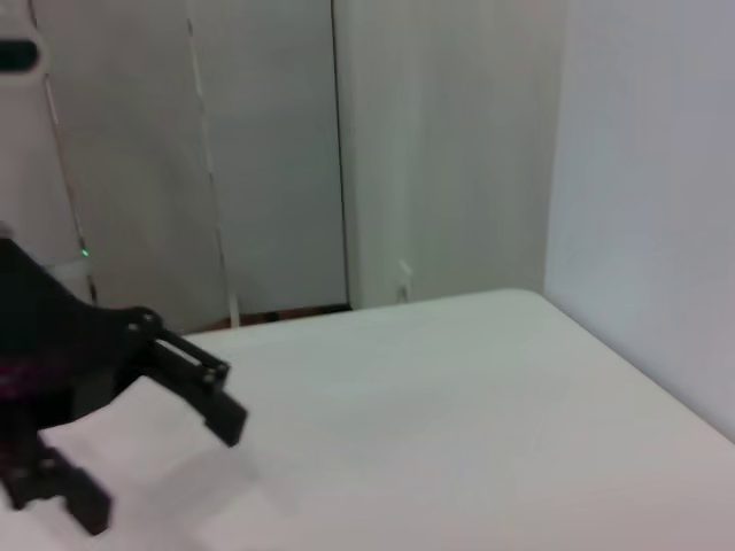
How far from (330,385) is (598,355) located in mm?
256

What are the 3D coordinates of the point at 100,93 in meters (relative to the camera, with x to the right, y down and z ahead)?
(-0.666, -0.446, 1.702)

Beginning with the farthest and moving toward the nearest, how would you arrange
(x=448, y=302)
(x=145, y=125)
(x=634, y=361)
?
(x=145, y=125)
(x=448, y=302)
(x=634, y=361)

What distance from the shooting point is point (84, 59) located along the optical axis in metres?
1.654

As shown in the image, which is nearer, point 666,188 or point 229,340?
point 666,188

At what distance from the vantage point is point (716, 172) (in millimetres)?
498

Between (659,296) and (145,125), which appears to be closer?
(659,296)

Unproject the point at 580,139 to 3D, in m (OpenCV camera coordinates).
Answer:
(0.191, -0.128, 0.651)

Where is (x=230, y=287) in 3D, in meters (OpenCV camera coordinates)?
(-0.410, 0.029, 1.967)

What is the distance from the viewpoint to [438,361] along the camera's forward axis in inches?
25.93

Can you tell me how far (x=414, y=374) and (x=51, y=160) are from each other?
149.3cm

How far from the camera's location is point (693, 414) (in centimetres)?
56.6

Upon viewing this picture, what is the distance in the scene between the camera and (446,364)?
65.2 cm

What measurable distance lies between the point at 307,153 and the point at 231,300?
484mm

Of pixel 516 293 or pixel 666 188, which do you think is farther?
pixel 516 293

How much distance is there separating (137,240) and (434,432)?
1523mm

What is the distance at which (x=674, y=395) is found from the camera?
585mm

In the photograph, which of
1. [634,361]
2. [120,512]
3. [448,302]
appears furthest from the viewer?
[448,302]

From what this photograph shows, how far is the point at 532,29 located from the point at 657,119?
26.3cm

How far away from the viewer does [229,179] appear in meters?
1.832

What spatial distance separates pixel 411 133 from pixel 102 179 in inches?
38.39

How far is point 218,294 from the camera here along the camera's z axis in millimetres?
1986

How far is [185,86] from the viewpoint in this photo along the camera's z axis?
5.602 feet
